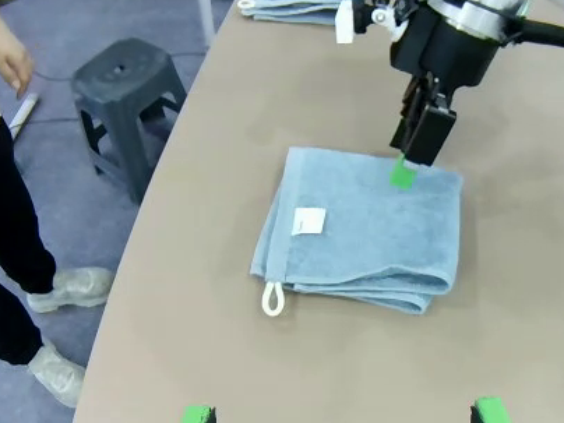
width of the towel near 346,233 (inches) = 7.7
